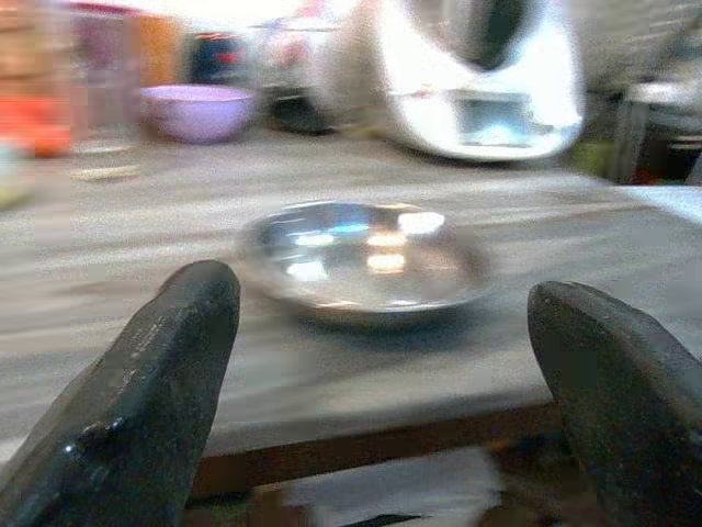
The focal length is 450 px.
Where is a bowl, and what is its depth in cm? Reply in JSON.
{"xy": [347, 264], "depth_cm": 30.5}
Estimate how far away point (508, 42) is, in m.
0.614
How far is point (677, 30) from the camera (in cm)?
74.6
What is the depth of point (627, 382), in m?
0.068
